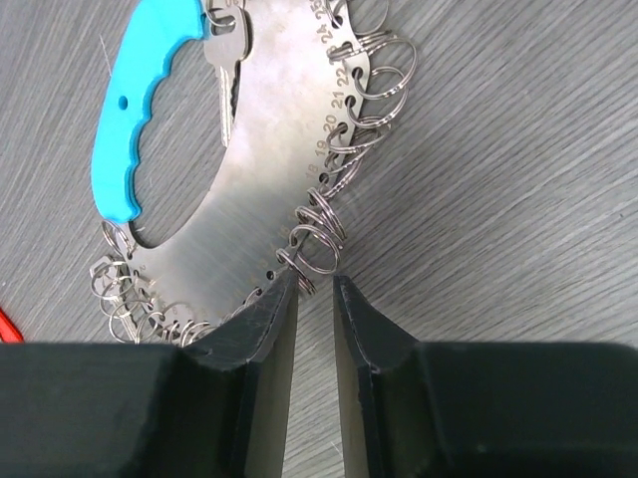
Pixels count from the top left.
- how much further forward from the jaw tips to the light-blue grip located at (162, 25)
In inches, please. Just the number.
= 3.7
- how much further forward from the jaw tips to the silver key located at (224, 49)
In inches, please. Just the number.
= 3.0
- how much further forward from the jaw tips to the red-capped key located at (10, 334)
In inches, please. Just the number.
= 1.4
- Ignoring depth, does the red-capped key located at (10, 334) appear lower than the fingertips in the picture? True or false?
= True
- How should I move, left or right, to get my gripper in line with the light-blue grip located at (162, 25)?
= left
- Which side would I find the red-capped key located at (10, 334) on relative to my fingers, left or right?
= left
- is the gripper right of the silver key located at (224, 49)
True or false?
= True
